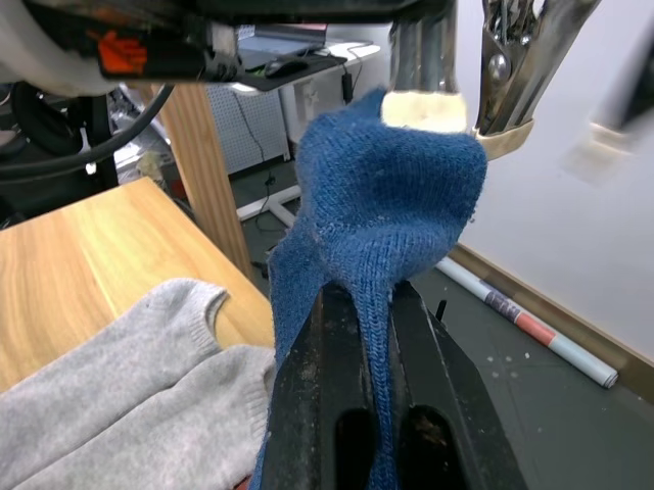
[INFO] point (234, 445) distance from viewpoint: 22.5 cm
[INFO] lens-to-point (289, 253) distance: 11.6 cm
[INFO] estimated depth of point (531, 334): 101.2 cm
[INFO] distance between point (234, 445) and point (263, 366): 5.2 cm
